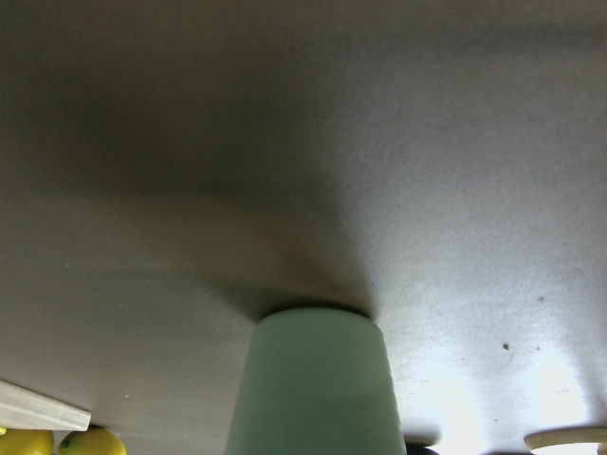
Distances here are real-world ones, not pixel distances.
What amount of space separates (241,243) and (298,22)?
0.253 feet

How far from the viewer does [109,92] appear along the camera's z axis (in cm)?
8.9

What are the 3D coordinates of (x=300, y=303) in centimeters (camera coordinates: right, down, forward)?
(-0.2, 3.1, 17.7)

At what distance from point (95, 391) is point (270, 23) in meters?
0.349

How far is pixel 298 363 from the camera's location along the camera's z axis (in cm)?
15.4

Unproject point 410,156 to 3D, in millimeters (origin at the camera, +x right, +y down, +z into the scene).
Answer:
(24, -16, 101)

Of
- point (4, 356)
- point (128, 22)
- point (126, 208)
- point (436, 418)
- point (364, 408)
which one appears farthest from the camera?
point (436, 418)

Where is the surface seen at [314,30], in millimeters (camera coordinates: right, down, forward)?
(2, -34, 76)

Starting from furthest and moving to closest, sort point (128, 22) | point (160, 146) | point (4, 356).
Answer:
point (4, 356)
point (160, 146)
point (128, 22)

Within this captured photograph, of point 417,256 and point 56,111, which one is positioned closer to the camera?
point 56,111

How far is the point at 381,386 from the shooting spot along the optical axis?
160 mm

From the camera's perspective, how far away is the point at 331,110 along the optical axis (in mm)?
90

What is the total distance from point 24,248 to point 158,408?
28.9 centimetres

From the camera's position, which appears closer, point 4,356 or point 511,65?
point 511,65

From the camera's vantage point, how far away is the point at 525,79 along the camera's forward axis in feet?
0.269

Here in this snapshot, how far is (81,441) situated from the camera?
485 mm

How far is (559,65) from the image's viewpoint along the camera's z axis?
7.9cm

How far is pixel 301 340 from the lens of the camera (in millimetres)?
161

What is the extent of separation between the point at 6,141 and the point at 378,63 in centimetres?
8.7

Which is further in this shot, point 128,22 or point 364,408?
point 364,408

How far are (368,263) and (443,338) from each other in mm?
84

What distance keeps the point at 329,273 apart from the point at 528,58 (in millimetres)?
93

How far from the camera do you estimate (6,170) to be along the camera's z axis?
0.365 ft
